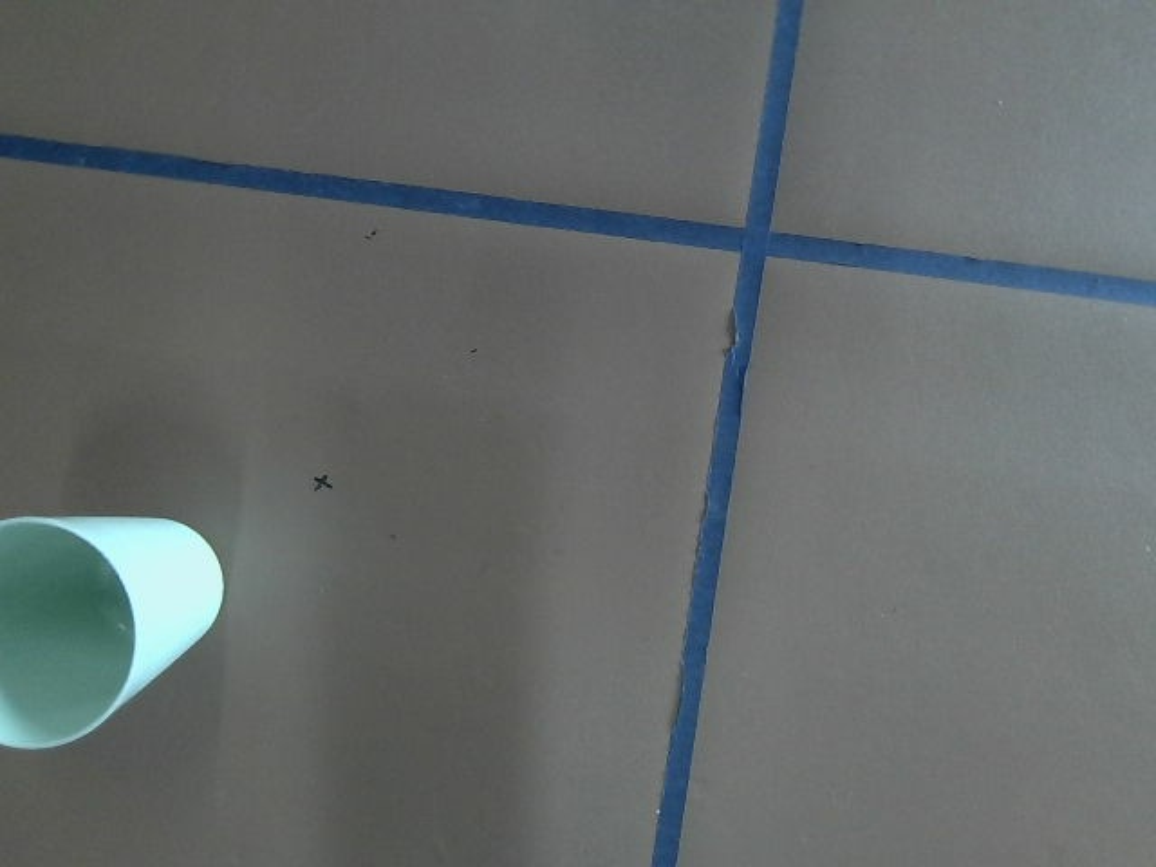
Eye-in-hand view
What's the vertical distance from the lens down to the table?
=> ~34.9 centimeters.
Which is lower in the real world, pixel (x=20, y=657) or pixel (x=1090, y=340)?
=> Pixel (x=1090, y=340).
